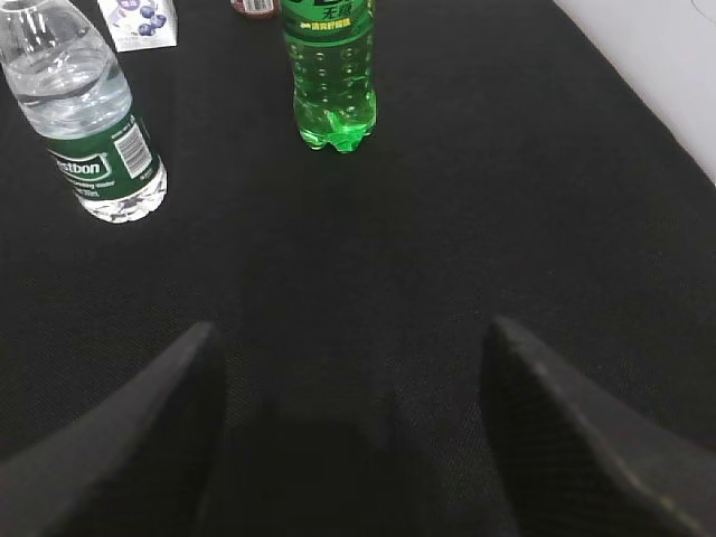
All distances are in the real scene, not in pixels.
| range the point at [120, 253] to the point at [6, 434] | 0.109 m. |
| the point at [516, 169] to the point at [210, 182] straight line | 0.201 m. |
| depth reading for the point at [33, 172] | 0.360 m. |
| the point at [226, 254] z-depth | 0.322 m. |
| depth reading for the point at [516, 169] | 0.364 m. |
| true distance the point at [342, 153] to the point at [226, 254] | 0.107 m. |
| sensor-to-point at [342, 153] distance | 0.372 m. |
